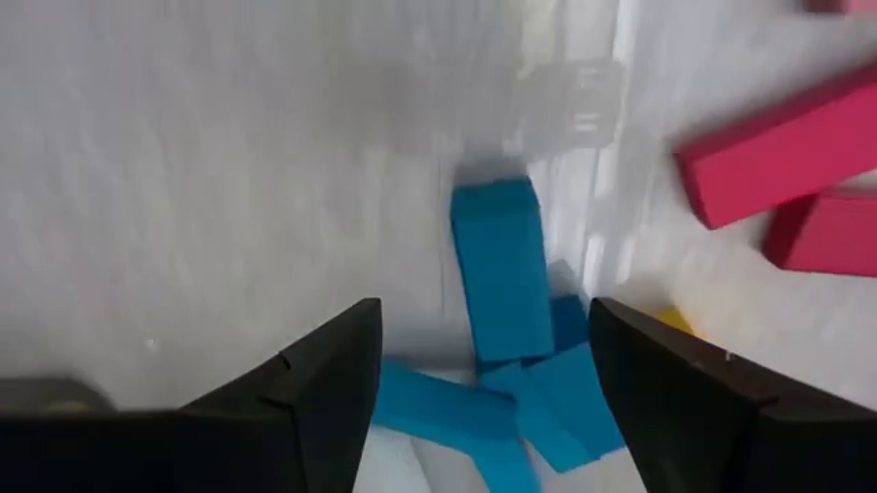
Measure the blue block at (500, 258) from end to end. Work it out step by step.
Real span ≈ 6.6 cm
Edge pixels: (491, 183), (514, 358)
Span in pixels = √((514 - 491)² + (358 - 183)²) = 177 px
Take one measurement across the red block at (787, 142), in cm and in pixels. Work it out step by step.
Real span ≈ 3.1 cm
Edge pixels: (773, 109), (809, 193)
Span in pixels = √((809 - 773)² + (193 - 109)²) = 91 px
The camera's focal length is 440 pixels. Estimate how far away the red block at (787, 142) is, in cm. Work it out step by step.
Distance = focal length × real span / span in pixels = 440 × 3.1 / 91 = 15.0 cm
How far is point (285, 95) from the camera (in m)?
0.158
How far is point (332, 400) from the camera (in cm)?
7.8
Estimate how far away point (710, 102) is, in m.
0.151
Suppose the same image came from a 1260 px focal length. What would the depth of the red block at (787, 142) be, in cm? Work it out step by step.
Distance = focal length × real span / span in pixels = 1260 × 3.1 / 91 = 42.9 cm
